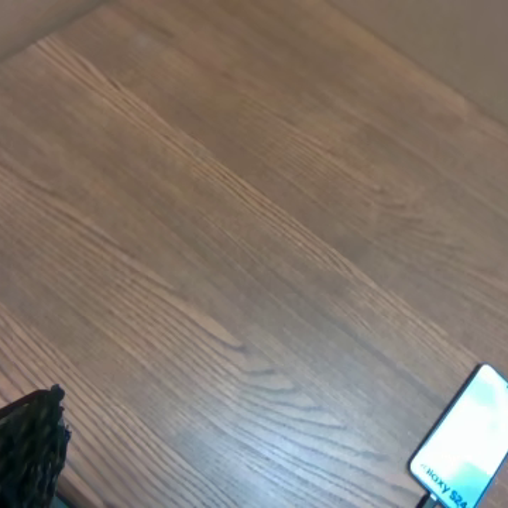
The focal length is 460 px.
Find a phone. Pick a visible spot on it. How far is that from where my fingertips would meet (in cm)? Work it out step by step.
Where the fingertips would meet: pixel (280, 417), depth ≈ 9.5 cm
Phone: pixel (463, 450), depth ≈ 48.4 cm
Forward = object depth - fingertip depth = 48.4 - 9.5 = 38.9 cm
Right of the fingertips ≈ 19.1 cm
Down from the fingertips ≈ 17.5 cm
Total distance = √(forward² + right² + down²) = √(38.9² + 19.1² + 17.5²) = 46.7 cm
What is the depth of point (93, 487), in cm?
40.3
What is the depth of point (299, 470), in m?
0.445
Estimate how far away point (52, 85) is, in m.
0.569
